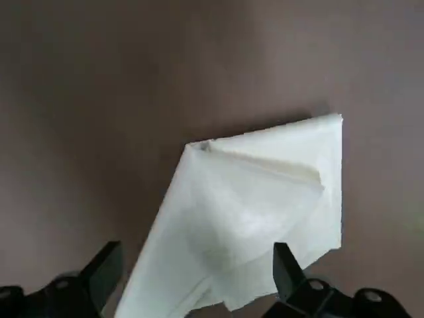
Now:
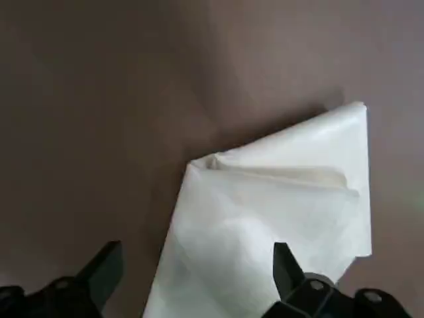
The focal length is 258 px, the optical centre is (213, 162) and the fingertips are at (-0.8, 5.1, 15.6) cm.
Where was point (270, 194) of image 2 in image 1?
[252, 178]
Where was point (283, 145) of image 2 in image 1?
[268, 140]
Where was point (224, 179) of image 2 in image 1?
[215, 161]
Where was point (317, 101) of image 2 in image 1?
[303, 107]
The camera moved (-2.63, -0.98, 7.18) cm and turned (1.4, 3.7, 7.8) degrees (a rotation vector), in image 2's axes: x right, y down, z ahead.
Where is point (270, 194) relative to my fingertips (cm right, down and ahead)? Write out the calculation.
Same point in image 1: (252, 178)
Lens distortion: small
Corrected for the turn = (252, 178) rotated by (-1.4, -3.7, -7.8) degrees = (237, 180)
Disparity in x = 237 − 270 = -33 px
Pixels from centre = 237 − 213 = 24 px
Depth = (focal length × move right − pixels from centre × move ahead) ÷ disparity = (258 × (-2.63) − 24 × 7.18) ÷ (-33) = (-678.54 − 172.32) ÷ (-33) = -850.86 ÷ (-33) = 25.8 cm
Right of the camera = (x − centre x) × depth ÷ focal length = (270 − 213) × 25.8 ÷ 258 = 5.7 cm
Down from the camera = (y − centre y) × depth ÷ focal length = (194 − 162) × 25.8 ÷ 258 = 3.2 cm
Offset = (right, down, depth) − fingertips = (5.7, 3.2, 25.8) − (-0.8, 5.1, 15.6) = (6.5, -1.9, 10.2) cm
Would the fingertips close on that exact spot? no
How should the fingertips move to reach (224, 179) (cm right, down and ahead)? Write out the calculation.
Same point in image 1: (215, 161)
Lens distortion: small
Corrected for the turn = (215, 161) rotated by (-1.4, -3.7, -7.8) degrees = (199, 168)
Disparity in x = 199 − 224 = -25 px
Pixels from centre = 199 − 213 = -14 px
Depth = (focal length × move right − pixels from centre × move ahead) ÷ disparity = (258 × (-2.63) − (-14) × 7.18) ÷ (-25) = (-678.54 − (-100.52)) ÷ (-25) = -578.02 ÷ (-25) = 23.1 cm
Right of the camera = (x − centre x) × depth ÷ focal length = (224 − 213) × 23.1 ÷ 258 = 1.0 cm
Down from the camera = (y − centre y) × depth ÷ focal length = (179 − 162) × 23.1 ÷ 258 = 1.5 cm
Offset = (right, down, depth) − fingertips = (1.0, 1.5, 23.1) − (-0.8, 5.1, 15.6) = (1.8, -3.6, 7.5) cm
Would the fingertips close on that exact spot? no
